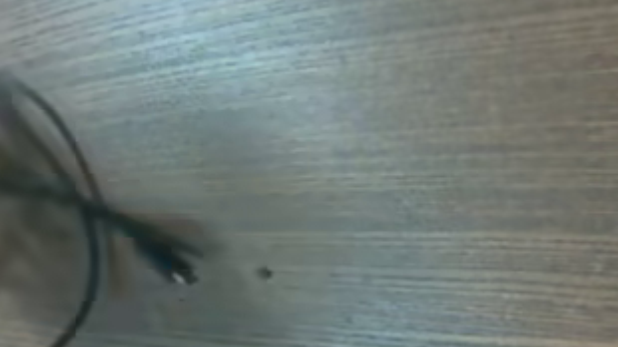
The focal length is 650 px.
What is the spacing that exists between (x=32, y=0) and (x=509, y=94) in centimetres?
20.1

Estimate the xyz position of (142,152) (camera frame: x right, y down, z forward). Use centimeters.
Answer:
(-6.6, -0.9, 26.1)

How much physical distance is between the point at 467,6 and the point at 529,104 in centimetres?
3.4

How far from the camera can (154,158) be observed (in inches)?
10.18

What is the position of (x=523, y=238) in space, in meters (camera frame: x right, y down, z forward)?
(0.065, 0.019, 0.194)

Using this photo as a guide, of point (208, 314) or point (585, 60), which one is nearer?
point (585, 60)

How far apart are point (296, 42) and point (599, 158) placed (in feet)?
0.333

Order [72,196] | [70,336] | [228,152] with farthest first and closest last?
[70,336]
[72,196]
[228,152]

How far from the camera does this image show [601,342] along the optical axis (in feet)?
0.621

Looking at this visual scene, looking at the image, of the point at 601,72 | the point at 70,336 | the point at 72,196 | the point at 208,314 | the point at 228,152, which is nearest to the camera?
the point at 601,72

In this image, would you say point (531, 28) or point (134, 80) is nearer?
point (531, 28)

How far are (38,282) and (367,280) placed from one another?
0.573 ft

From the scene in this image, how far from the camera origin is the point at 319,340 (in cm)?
23.9

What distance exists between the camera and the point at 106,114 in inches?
10.47

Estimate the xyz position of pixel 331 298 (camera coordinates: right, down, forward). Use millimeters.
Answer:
(8, 44, 232)

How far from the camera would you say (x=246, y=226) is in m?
0.244

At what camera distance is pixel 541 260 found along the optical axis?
192mm

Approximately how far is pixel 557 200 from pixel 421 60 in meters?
0.057

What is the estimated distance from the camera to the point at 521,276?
0.644 feet

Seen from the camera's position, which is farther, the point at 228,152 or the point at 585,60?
the point at 228,152

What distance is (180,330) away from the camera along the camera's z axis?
27.3cm

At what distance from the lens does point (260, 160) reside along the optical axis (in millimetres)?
234

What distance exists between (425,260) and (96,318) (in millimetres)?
164
